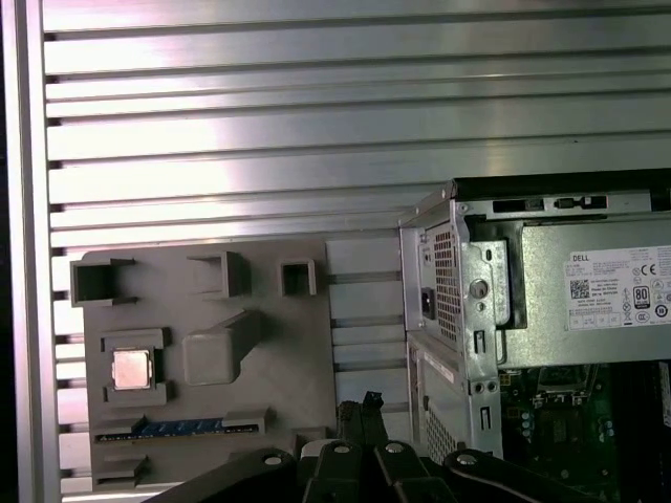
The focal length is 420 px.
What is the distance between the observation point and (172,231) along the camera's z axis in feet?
1.248

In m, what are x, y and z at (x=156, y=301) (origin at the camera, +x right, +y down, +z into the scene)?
(-0.159, 0.039, 0.371)

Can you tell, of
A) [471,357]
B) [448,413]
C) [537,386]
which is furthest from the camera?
[537,386]

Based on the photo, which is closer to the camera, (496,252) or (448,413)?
(496,252)

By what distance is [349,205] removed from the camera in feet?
1.255

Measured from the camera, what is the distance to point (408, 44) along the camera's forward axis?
1.271 ft

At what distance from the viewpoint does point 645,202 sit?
215 millimetres

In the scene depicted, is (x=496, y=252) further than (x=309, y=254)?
No

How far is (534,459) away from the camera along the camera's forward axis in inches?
14.19

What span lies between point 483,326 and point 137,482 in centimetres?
32.5

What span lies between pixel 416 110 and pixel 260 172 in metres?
0.156

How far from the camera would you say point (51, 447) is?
1.219 feet

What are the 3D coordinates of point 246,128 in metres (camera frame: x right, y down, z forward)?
(-0.081, -0.119, 0.384)

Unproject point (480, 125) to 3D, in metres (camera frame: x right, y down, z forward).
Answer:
(0.137, -0.124, 0.387)

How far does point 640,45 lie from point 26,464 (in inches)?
27.05

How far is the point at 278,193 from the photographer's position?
0.382m

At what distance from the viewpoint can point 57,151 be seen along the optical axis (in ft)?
1.250

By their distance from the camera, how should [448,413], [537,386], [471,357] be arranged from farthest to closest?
[537,386] → [448,413] → [471,357]

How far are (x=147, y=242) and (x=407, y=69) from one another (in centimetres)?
29.0

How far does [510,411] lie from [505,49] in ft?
1.087

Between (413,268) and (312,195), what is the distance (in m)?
0.113

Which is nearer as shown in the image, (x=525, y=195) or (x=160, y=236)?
(x=525, y=195)

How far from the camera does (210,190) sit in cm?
38.2
